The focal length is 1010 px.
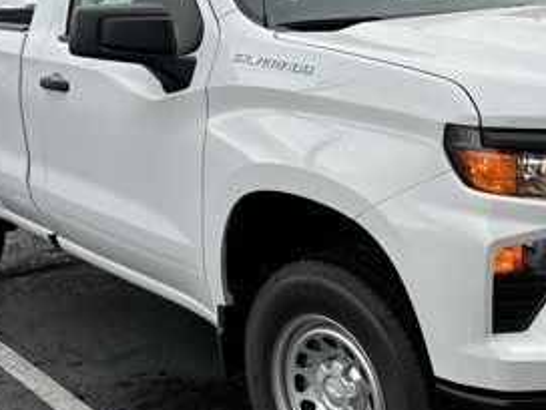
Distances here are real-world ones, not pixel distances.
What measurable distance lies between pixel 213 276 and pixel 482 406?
1235mm

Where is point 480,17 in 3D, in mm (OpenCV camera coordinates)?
(708, -644, 3385)

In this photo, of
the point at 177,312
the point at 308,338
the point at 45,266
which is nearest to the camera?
the point at 308,338

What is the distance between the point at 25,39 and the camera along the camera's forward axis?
15.2 feet

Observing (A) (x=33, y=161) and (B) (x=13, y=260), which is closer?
(A) (x=33, y=161)

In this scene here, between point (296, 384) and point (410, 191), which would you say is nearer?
point (410, 191)

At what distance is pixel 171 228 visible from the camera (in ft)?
11.9

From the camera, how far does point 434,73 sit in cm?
256

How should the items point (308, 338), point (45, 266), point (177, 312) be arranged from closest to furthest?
point (308, 338), point (177, 312), point (45, 266)

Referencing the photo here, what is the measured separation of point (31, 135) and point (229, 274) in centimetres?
163

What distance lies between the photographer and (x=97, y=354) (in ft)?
15.8

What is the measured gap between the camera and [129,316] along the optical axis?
5.27m

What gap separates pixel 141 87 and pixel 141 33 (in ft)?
1.38

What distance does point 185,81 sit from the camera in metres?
3.44

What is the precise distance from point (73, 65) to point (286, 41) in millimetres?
1337

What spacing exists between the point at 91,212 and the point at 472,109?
7.02 feet

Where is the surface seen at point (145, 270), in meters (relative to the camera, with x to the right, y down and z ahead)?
(-0.47, 0.25, 3.94)

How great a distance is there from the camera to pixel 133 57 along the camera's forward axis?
11.5 ft

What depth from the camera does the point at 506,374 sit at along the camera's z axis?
239cm

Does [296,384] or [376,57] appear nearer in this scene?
[376,57]

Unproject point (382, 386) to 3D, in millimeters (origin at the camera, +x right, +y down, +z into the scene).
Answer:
(303, 504, 2796)

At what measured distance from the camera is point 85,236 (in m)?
4.32

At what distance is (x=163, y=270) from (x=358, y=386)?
1.04 meters
